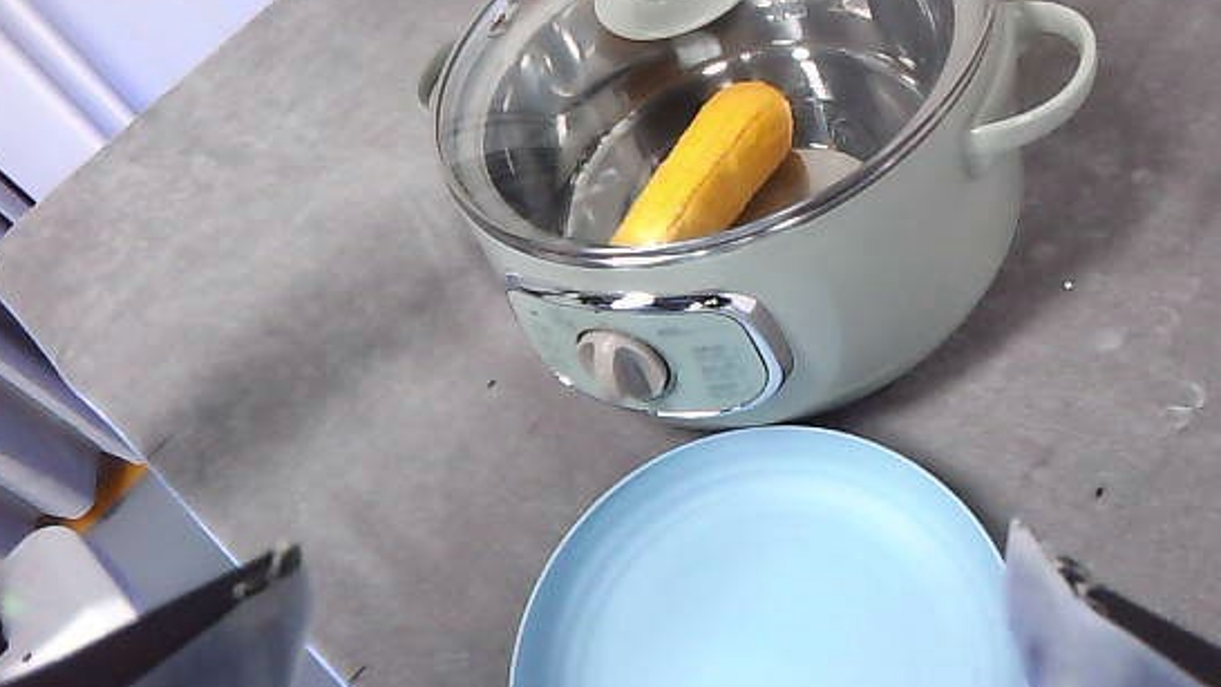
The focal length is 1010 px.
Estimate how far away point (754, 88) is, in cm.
46.7
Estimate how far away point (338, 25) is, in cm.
79.5
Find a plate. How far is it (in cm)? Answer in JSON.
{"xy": [765, 659], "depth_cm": 39.8}
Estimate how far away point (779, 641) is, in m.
0.400
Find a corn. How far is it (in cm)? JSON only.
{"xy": [734, 139], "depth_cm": 45.5}
